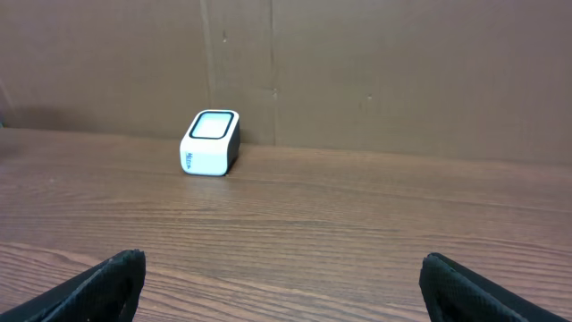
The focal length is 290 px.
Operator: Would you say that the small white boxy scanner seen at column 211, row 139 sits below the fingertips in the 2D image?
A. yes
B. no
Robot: B
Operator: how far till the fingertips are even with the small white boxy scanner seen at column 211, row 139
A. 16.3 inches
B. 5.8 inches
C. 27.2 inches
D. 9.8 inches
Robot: A
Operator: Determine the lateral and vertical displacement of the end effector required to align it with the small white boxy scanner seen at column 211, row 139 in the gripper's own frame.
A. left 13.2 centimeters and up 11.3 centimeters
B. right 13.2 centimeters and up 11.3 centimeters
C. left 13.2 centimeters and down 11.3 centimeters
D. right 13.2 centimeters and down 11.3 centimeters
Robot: C
